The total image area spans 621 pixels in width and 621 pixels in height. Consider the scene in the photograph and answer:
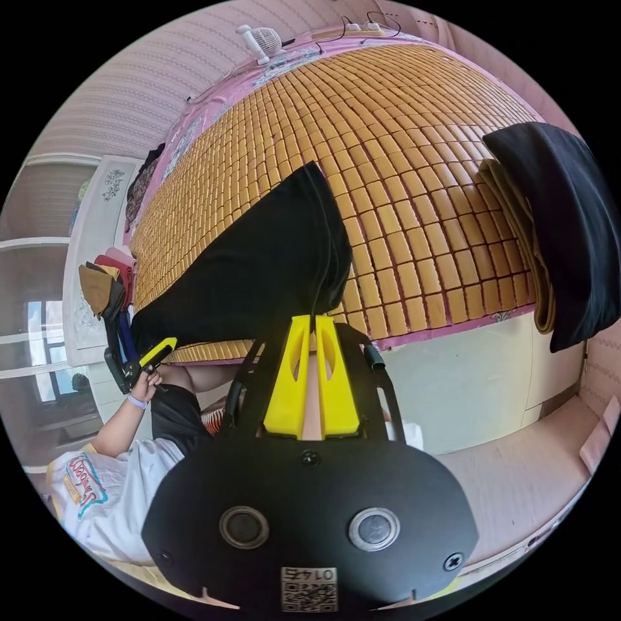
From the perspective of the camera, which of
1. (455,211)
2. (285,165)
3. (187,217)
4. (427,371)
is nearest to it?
(455,211)

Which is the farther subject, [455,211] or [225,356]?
[225,356]

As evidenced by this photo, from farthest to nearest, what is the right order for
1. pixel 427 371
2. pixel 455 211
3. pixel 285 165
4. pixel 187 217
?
pixel 427 371 → pixel 187 217 → pixel 285 165 → pixel 455 211

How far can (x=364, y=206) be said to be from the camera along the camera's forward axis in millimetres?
215

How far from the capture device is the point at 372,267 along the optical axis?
219 mm

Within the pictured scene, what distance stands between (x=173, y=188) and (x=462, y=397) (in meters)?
1.514

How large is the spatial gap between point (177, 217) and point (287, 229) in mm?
513

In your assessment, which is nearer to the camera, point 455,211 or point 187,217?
point 455,211

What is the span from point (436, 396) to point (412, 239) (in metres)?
0.761

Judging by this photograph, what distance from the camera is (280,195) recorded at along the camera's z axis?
0.265m

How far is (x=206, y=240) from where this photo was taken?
37.2cm

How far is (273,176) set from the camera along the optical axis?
0.278m

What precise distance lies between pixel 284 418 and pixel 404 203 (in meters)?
0.263

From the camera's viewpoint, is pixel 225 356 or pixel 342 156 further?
pixel 225 356

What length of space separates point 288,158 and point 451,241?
31.0 centimetres

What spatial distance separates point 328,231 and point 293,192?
10.2 cm

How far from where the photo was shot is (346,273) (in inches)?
8.99

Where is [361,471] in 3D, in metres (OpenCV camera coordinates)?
(0.015, 0.044, 0.039)

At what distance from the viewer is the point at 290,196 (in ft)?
0.842

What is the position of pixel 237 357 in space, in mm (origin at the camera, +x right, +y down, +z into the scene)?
(-143, 83, 348)

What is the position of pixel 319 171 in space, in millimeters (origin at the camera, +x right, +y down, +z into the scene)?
(18, -227, 231)

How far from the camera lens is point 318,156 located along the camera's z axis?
0.237 m

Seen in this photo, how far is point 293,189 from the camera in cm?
25.3
